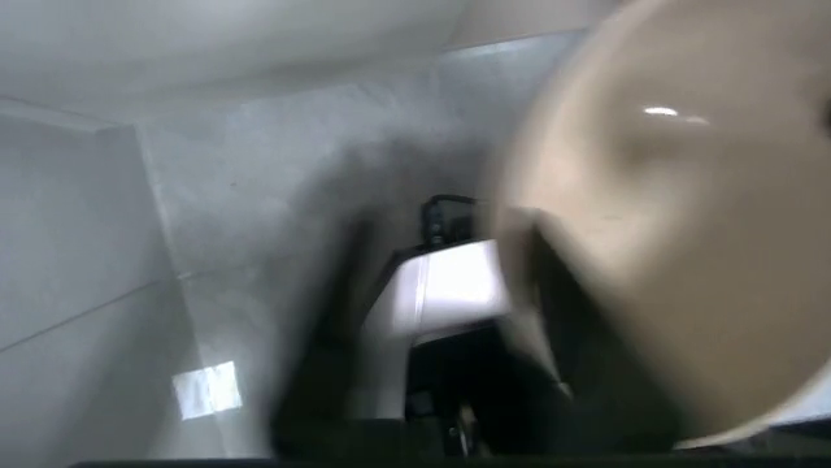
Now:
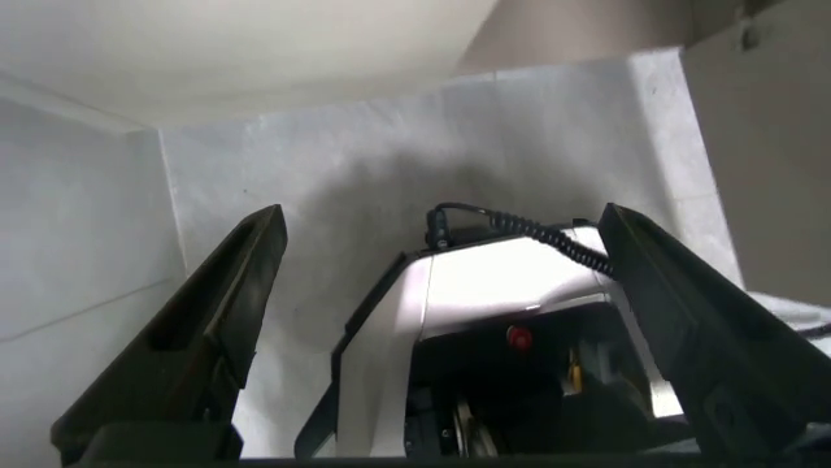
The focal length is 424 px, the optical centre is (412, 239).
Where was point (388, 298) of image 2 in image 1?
[383, 299]
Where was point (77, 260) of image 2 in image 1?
[43, 273]
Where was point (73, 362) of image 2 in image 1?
[44, 382]
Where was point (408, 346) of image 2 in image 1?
[403, 351]
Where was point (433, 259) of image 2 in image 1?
[426, 257]
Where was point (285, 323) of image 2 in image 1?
[281, 321]
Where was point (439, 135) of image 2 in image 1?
[437, 117]
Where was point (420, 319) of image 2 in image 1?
[416, 319]
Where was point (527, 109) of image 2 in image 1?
[532, 84]
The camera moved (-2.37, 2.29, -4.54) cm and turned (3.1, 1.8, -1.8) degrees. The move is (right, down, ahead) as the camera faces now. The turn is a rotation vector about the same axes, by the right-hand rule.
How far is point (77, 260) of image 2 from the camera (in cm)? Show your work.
Same point in image 1: (43, 273)
Lens distortion: small
With the camera's turn undone = (43, 273) rotated by (-3.1, -1.8, 1.8) degrees = (16, 285)
Shift in x = 16 - 77 = -61 px
Pixels from centre = 16 - 412 = -396 px
Depth = (focal length * move right - pixels from centre * move ahead) / shift = (424 * (-2.37) - (-396) * (-4.54)) / (-61) = (-1004.88 - 1797.84) / (-61) = -2802.72 / (-61) = 45.9 cm
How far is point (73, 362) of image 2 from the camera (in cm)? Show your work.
Same point in image 1: (44, 382)
Lens distortion: small
With the camera's turn undone = (44, 382) rotated by (-3.1, -1.8, 1.8) degrees = (7, 400)
Shift in x = 7 - 73 = -66 px
Pixels from centre = 7 - 412 = -405 px
Depth = (focal length * move right - pixels from centre * move ahead) / shift = (424 * (-2.37) - (-405) * (-4.54)) / (-66) = (-1004.88 - 1838.7) / (-66) = -2843.58 / (-66) = 43.1 cm
